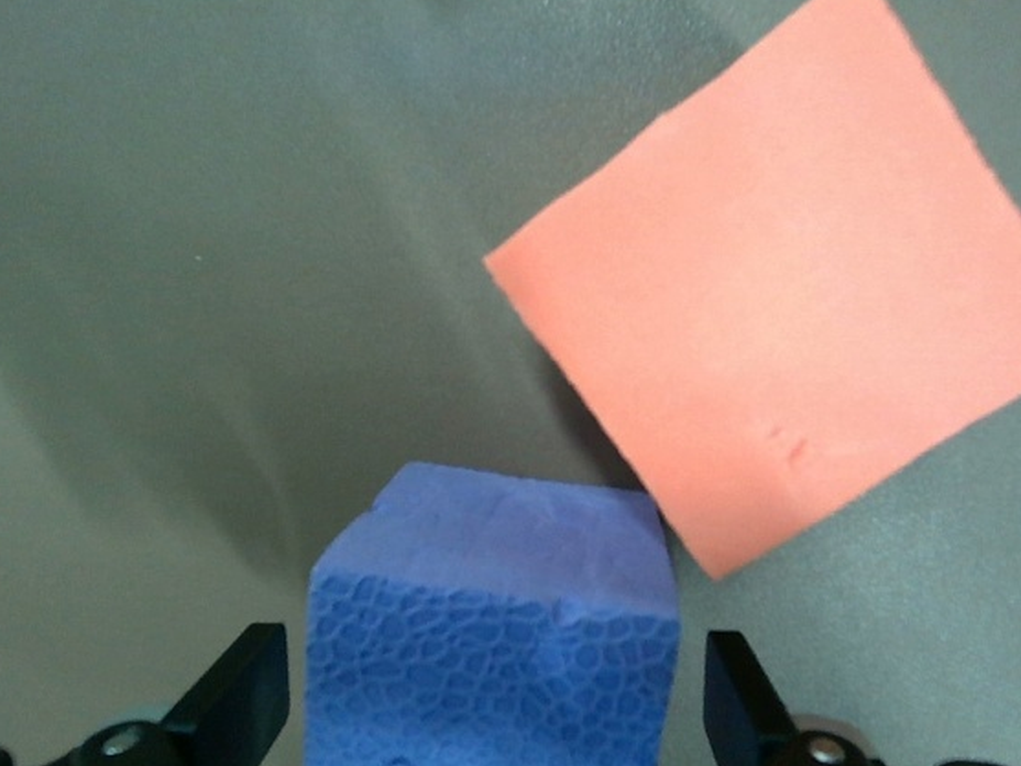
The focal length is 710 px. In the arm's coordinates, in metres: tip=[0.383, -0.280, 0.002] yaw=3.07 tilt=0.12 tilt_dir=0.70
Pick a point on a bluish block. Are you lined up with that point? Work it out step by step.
Bluish block: at (494, 623)
Going straight down, the gripper lands at: (498, 666)
Error right in the picture ~ 0.008 m
Error up in the picture ~ 0.036 m
Picture right, in the arm's axes = (cos(yaw), sin(yaw)) = (cos(3.07), sin(3.07)) = (-0.997, 0.072)
Picture up, in the arm's axes = (-sin(yaw), cos(yaw)) = (-0.072, -0.997)
Move = error right * picture right + error up * picture up = 0.008 * (-0.997, 0.072) + 0.036 * (-0.072, -0.997) = (-0.011, -0.035) m
New position = tip + move = (0.383, -0.280) + (-0.011, -0.035) = (0.372, -0.315) m
Length of the move = sqrt((-0.011)**2 + (-0.035)**2) = 0.037 m
Lined up (within 0.02 m)? 0.037 >= 0.02, so no
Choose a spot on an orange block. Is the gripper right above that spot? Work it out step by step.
Orange block: at (800, 284)
Going straight down, the gripper lands at: (498, 666)
Error right in the picture ~ 0.052 m
Error up in the picture ~ 0.087 m
Picture right, in the arm's axes = (cos(yaw), sin(yaw)) = (cos(3.07), sin(3.07)) = (-0.997, 0.072)
Picture up, in the arm's axes = (-sin(yaw), cos(yaw)) = (-0.072, -0.997)
Move = error right * picture right + error up * picture up = 0.052 * (-0.997, 0.072) + 0.087 * (-0.072, -0.997) = (-0.058, -0.083) m
New position = tip + move = (0.383, -0.280) + (-0.058, -0.083) = (0.325, -0.363) m
Length of the move = sqrt((-0.058)**2 + (-0.083)**2) = 0.101 m
Lined up (within 0.02 m)? 0.101 >= 0.02, so no
